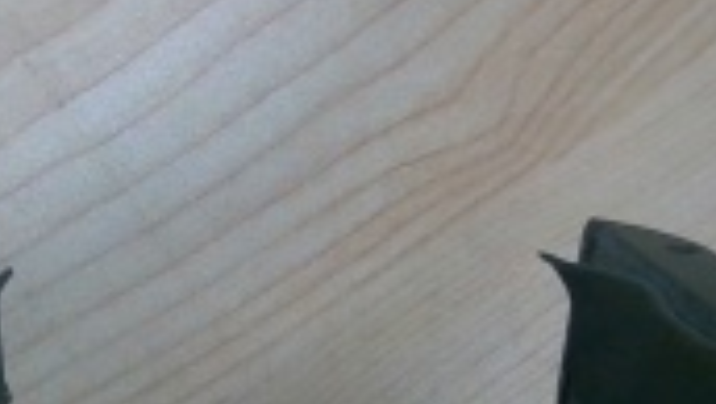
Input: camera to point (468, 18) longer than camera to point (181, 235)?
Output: Yes.
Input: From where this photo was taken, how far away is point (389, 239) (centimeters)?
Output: 14.8 centimeters.
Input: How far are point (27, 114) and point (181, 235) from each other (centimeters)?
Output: 3.3 centimeters.
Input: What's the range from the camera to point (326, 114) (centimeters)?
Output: 15.5 centimeters.
